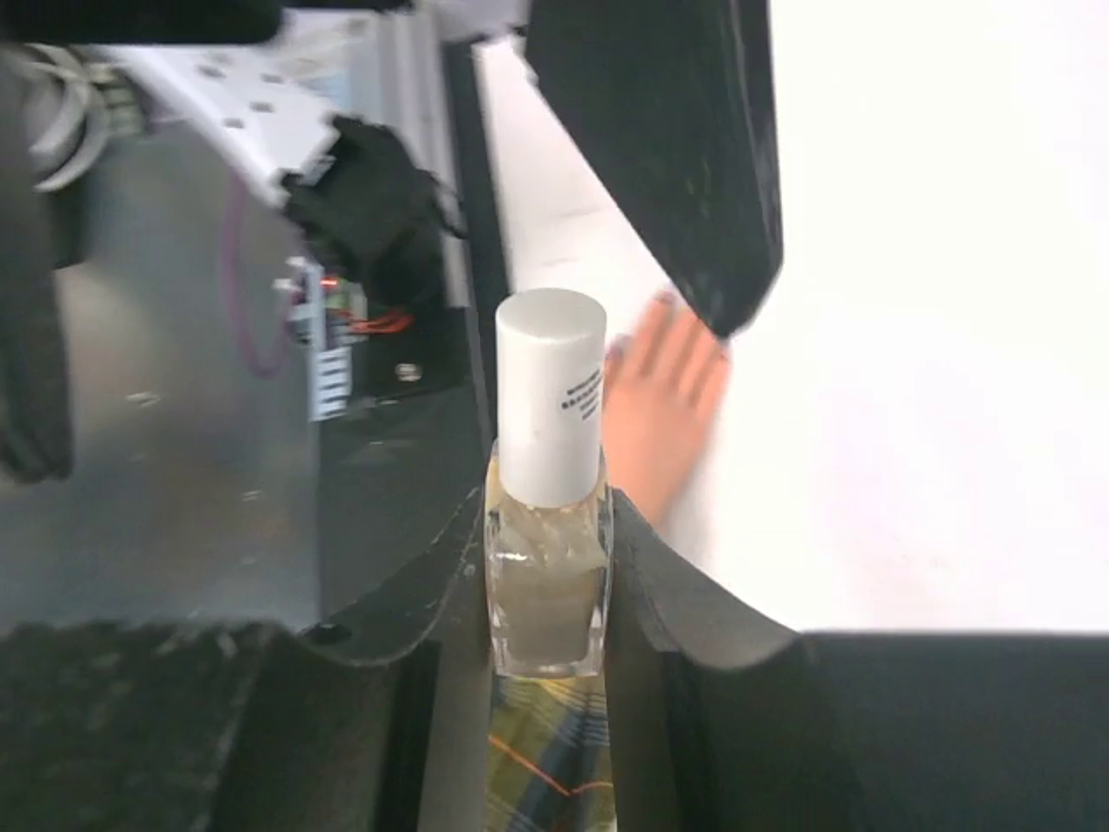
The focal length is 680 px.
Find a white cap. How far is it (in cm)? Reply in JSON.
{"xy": [548, 328], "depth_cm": 9.4}
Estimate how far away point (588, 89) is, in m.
0.117
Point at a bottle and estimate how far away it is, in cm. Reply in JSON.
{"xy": [548, 498], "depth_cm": 10.7}
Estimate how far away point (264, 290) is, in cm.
56.2
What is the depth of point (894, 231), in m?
0.476
